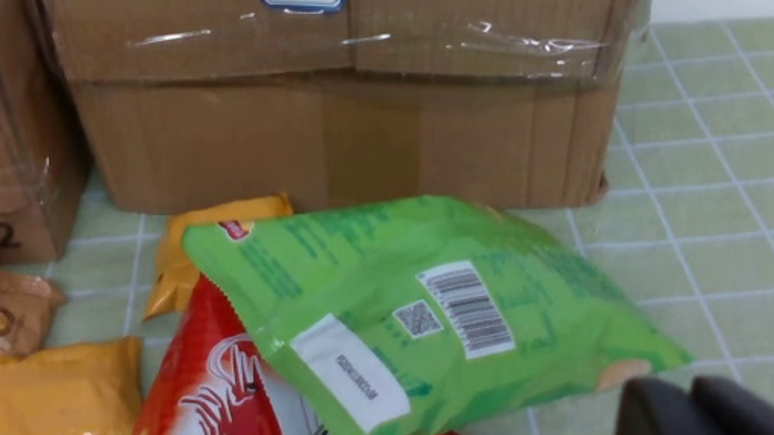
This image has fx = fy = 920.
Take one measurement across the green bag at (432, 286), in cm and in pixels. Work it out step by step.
Real span: about 9.4 cm
Edge pixels: (407, 199), (472, 420)
Span in the image = sqrt((472 - 407)^2 + (420 - 199)^2) = 230 px
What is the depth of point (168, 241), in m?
0.49
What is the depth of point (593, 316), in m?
0.38
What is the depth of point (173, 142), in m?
0.49
